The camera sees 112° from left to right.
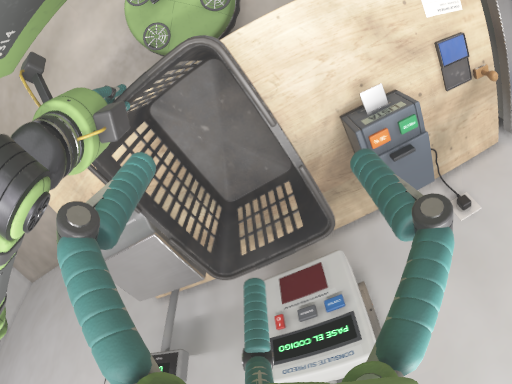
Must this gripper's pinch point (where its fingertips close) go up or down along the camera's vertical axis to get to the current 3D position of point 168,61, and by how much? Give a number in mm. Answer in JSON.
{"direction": "up", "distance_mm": 180}

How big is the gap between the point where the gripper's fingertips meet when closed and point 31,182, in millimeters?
151

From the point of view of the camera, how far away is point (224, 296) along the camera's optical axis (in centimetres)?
85.8

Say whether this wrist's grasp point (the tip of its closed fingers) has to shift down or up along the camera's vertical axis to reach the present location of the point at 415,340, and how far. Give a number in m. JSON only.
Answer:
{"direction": "down", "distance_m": 0.025}

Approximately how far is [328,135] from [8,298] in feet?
12.869

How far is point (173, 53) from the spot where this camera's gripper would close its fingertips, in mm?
269

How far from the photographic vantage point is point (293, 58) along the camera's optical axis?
0.526 metres

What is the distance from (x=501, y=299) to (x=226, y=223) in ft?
2.358

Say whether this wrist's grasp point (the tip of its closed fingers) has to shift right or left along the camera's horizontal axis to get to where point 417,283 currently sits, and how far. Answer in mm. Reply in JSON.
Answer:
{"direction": "right", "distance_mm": 42}

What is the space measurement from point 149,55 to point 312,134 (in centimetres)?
115.4

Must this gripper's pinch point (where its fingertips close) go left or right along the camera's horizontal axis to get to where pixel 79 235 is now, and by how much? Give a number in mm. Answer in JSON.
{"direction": "left", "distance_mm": 47}

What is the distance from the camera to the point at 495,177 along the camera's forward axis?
1.905 feet

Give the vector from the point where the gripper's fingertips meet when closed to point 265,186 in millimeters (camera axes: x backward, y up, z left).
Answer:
(-569, 25, -26)

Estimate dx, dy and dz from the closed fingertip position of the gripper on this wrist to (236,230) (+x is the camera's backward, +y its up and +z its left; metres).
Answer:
(-0.522, -0.086, 0.048)

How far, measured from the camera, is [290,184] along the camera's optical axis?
64.9 centimetres

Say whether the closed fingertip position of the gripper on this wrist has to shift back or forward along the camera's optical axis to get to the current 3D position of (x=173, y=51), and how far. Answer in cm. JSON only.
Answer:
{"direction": "forward", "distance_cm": 16.1}

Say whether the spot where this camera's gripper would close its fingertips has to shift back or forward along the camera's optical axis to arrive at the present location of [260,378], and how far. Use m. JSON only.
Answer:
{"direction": "back", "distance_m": 0.032}

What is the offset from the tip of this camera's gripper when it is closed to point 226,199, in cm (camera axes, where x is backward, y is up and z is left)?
(-60.1, -1.1, 8.1)

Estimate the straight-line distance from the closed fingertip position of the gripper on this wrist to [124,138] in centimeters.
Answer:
45.1

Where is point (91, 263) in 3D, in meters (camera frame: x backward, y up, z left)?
(-0.058, -0.019, 0.043)
